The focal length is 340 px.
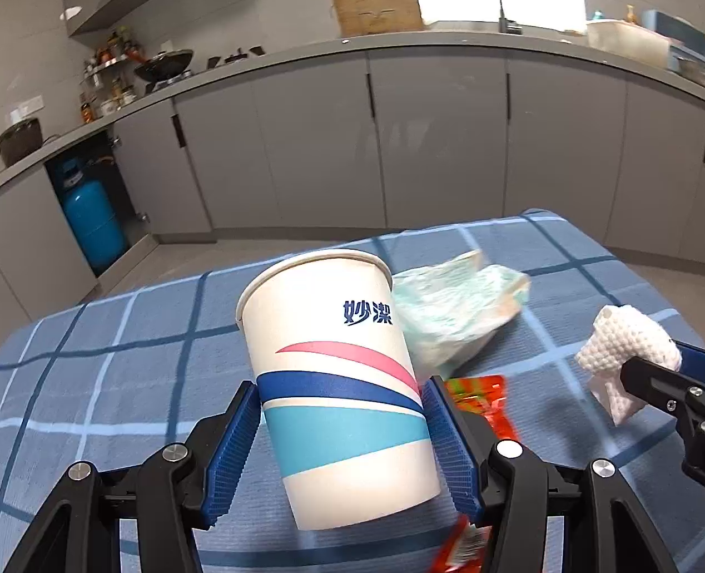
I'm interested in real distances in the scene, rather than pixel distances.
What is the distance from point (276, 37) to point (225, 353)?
5.587 ft

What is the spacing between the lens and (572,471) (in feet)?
0.217

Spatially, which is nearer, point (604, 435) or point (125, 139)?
point (604, 435)

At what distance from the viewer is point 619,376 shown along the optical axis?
131 mm

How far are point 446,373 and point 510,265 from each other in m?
0.174

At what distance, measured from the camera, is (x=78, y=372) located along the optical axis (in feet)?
0.929

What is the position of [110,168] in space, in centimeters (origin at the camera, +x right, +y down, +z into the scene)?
(-128.4, -64.8, 142.8)

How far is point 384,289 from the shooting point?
0.124 m

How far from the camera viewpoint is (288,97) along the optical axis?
1042 mm

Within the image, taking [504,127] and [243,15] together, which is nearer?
[504,127]

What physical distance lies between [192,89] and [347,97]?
63.0cm

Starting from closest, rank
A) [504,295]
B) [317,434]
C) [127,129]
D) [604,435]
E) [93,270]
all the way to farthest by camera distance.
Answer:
[317,434], [604,435], [504,295], [127,129], [93,270]

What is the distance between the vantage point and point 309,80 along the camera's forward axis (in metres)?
0.990

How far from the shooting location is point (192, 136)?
3.987 feet

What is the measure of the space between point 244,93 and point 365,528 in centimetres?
129.1

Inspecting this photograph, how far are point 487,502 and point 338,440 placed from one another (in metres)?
0.045

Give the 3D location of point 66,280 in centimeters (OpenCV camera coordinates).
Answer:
(-124.9, -4.3, 112.5)

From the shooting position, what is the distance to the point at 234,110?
1113 millimetres

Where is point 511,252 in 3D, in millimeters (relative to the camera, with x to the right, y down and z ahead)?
(180, -40, 358)

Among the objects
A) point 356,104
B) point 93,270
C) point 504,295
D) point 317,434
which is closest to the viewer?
point 317,434

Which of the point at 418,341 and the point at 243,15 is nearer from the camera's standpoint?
the point at 418,341

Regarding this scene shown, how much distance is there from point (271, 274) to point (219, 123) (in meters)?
1.311

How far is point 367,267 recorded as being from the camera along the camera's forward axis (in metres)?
0.122
